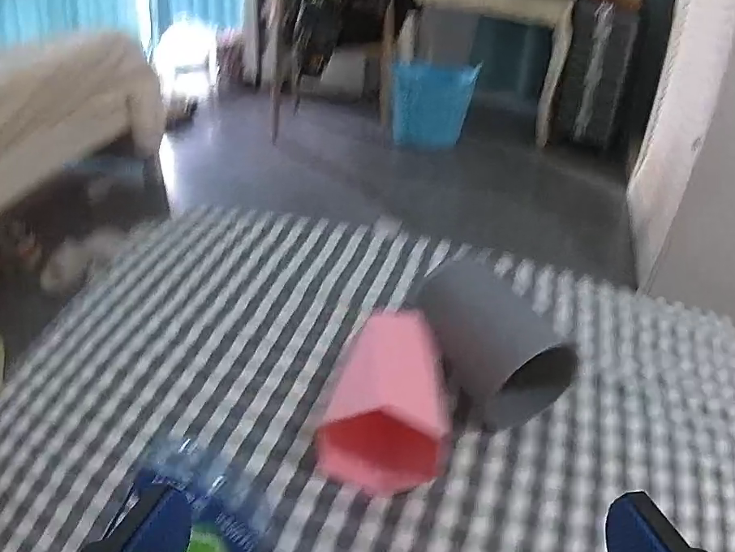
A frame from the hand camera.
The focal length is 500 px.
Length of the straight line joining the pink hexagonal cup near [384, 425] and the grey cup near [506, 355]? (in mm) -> 81
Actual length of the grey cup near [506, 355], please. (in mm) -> 117
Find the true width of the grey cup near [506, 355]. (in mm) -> 62
